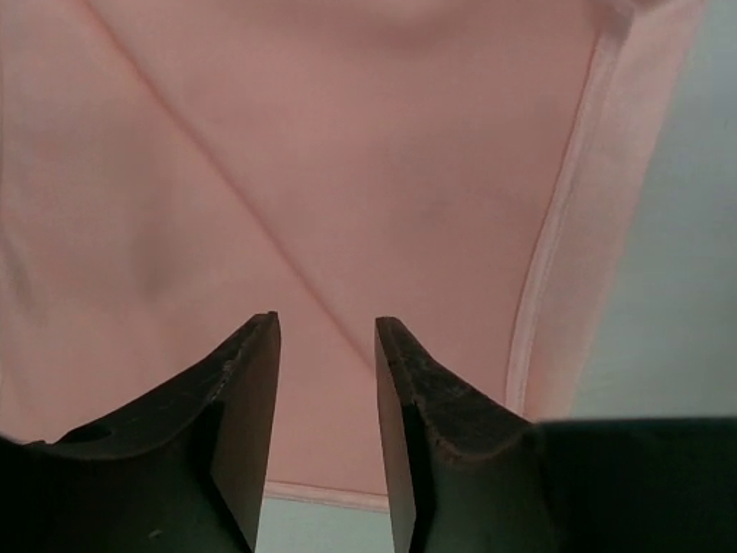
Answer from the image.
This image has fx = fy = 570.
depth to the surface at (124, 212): 21 cm
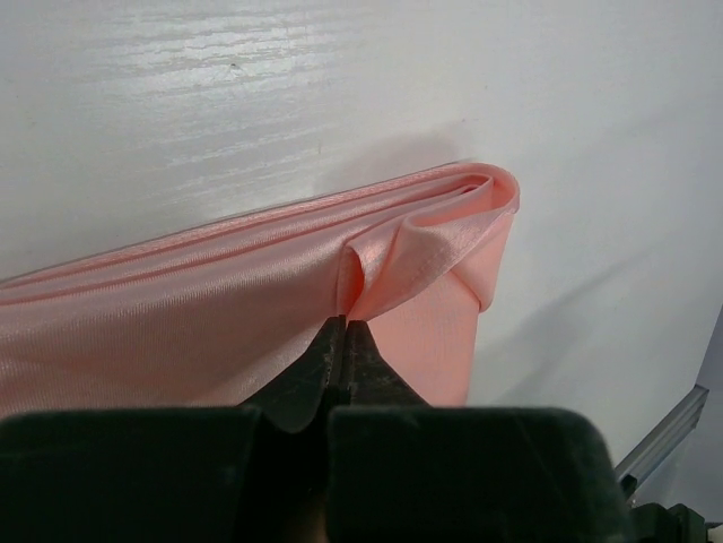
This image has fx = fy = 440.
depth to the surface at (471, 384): 24 cm
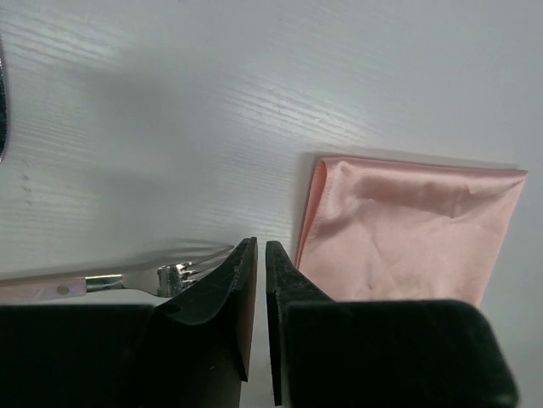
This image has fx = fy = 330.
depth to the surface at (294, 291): 9 cm
